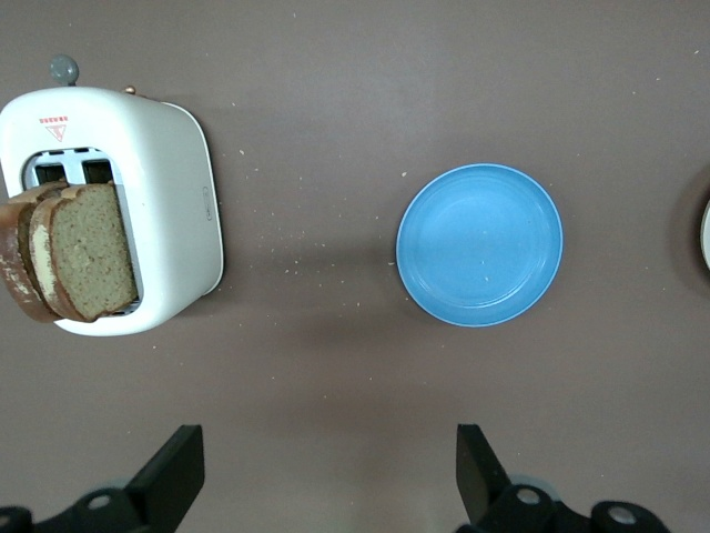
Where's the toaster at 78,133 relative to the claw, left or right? To line up with the toaster at 78,133, the gripper must shift left.
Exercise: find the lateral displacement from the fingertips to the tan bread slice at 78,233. The TCP must translate sideways to align with the tan bread slice at 78,233, by 21.0 cm to the left.
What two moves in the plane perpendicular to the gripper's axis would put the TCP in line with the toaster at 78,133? The in-plane displacement from the gripper axis to the toaster at 78,133 amounts to 22.6 cm to the left and 16.0 cm up.
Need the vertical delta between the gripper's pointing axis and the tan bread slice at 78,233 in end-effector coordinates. For the arm to point straight at the tan bread slice at 78,233, its up/down shift in the gripper's own frame is 7.6 cm up.
